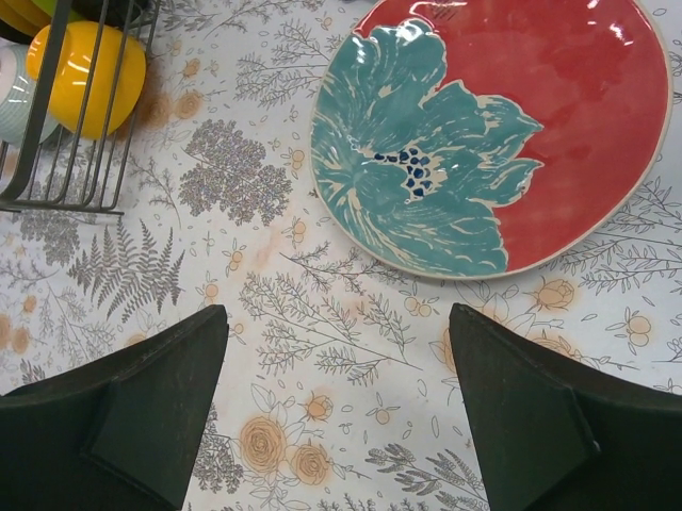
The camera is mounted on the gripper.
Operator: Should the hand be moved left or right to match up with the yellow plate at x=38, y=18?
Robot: left
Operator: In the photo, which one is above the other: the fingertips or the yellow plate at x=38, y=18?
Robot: the yellow plate at x=38, y=18
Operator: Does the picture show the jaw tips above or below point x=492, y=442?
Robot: above
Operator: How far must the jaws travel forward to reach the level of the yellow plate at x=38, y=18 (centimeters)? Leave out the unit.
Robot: 34
